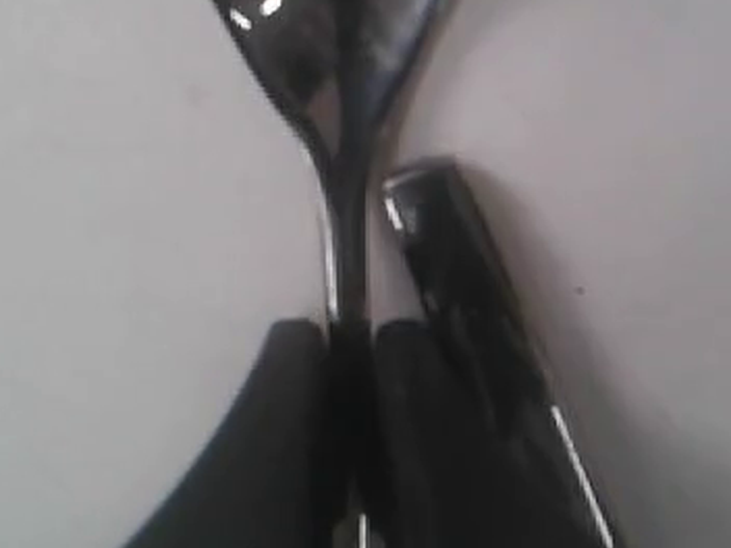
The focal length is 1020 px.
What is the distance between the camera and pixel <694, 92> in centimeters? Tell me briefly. 12.4 cm from the camera.
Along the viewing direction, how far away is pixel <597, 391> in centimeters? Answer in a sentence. I'd say 13.1 cm.
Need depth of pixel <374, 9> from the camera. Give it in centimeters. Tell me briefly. 11.3 cm, roughly.
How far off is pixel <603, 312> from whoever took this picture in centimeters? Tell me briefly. Estimated at 12.9 cm.
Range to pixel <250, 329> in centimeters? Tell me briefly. About 13.3 cm.
